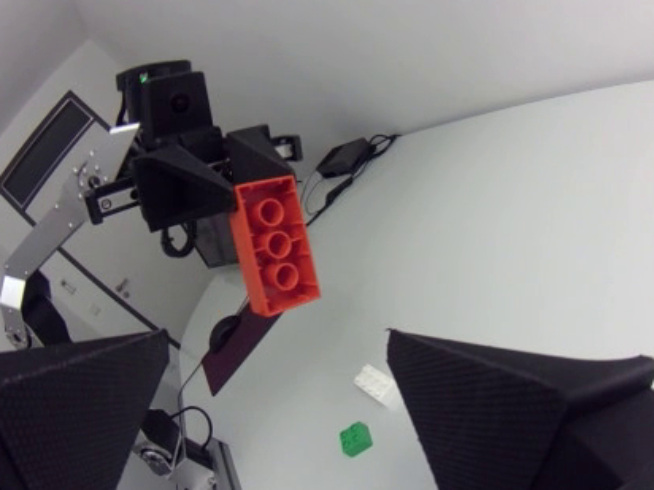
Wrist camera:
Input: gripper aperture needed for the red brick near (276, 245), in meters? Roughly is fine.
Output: 0.04 meters
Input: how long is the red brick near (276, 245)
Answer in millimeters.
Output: 65 millimeters
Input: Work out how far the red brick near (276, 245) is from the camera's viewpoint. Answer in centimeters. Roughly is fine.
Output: 18 centimeters
